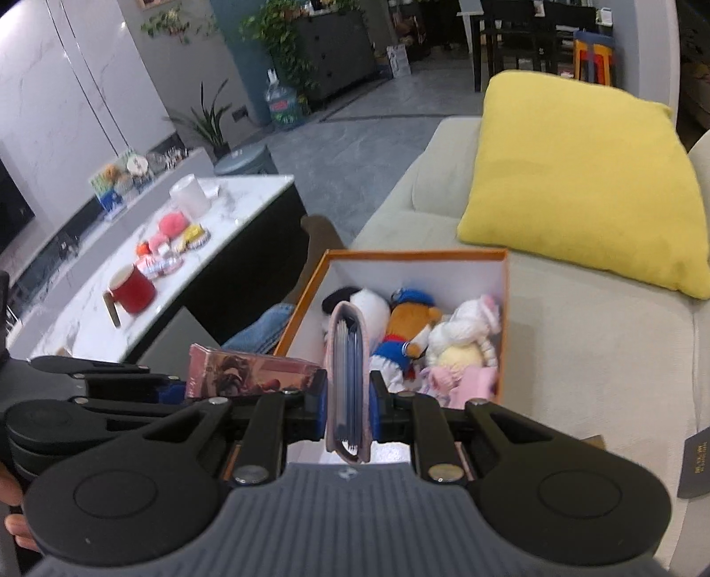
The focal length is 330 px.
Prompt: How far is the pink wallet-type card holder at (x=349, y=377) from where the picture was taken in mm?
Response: 125

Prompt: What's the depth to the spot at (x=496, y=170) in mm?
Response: 439

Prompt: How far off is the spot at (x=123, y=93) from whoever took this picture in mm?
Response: 1564

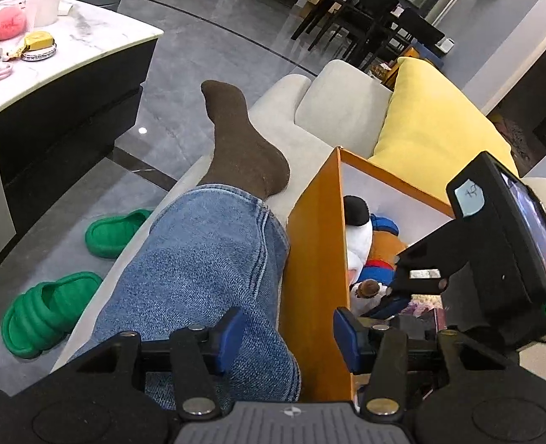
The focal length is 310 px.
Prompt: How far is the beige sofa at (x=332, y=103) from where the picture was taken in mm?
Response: 589

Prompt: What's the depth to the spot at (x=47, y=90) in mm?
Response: 366

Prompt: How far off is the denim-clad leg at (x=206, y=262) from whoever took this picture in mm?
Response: 177

